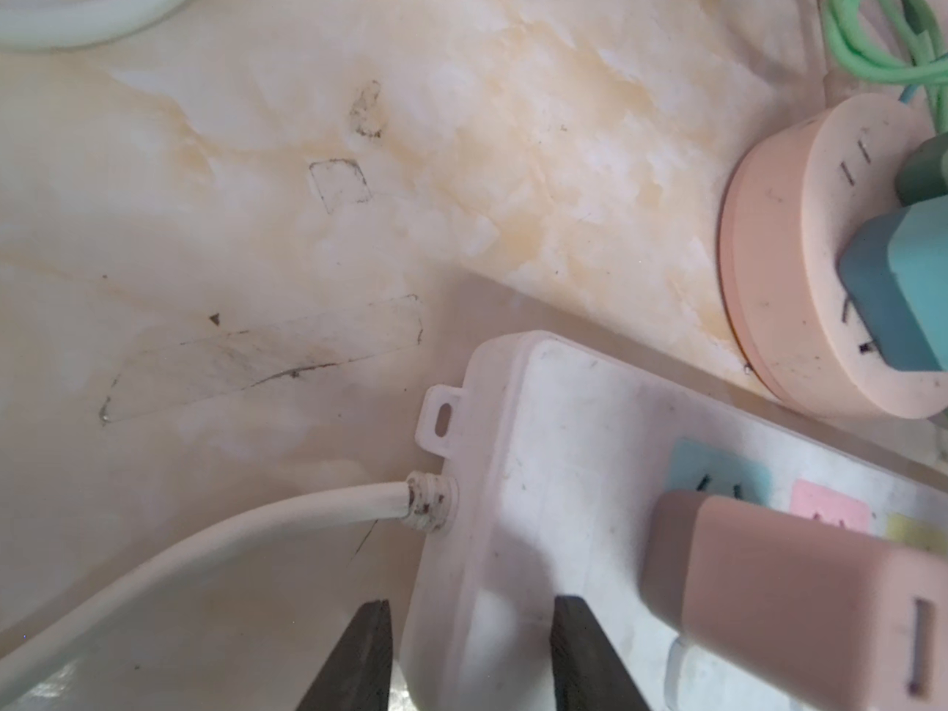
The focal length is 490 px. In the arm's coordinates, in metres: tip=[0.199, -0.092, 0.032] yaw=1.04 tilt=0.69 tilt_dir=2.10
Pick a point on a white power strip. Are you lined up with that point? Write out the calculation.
White power strip: at (564, 437)
Spot straight below the gripper: (463, 634)
Gap right in the image ≈ 0.022 m
Gap up in the image ≈ 0.035 m
Image right, in the arm's axes = (cos(yaw), sin(yaw)) = (cos(1.04), sin(1.04)) = (0.506, 0.862)
Image up, in the arm's axes = (-sin(yaw), cos(yaw)) = (-0.862, 0.506)
Move = gap right × image right + gap up × image up = 0.022 × (0.506, 0.862) + 0.035 × (-0.862, 0.506) = (-0.019, 0.037) m
Goal = tip + move = (0.199, -0.092) + (-0.019, 0.037) = (0.180, -0.055) m
Distance to move = √((-0.019)² + 0.037²) = 0.042 m
Lined up (within 0.02 m)? 0.042 ≥ 0.02, so no
